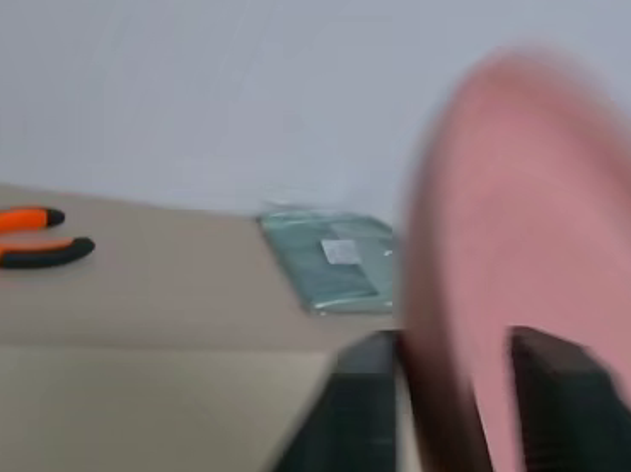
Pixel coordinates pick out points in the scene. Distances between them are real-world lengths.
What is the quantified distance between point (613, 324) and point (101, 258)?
37.2cm

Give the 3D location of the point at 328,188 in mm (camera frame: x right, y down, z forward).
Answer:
(13, -43, 630)

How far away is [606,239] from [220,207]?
43.4 centimetres

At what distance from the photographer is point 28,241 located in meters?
0.459

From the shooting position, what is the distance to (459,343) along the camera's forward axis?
86 millimetres

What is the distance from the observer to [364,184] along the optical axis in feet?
2.104

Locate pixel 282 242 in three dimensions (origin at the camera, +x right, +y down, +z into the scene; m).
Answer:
(-0.027, 0.007, 0.580)

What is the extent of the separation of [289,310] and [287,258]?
68mm

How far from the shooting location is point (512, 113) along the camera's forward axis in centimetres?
18.1

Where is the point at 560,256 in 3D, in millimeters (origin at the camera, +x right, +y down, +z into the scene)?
(69, 6, 185)

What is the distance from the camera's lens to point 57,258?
0.450 metres

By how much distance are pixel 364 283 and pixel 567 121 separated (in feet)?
1.213

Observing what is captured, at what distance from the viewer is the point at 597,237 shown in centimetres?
20.0

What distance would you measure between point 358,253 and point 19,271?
267 mm

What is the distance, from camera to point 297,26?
535 millimetres

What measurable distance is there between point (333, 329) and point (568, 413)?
1.444 ft

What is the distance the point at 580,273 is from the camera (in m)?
0.189

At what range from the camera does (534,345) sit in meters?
0.082
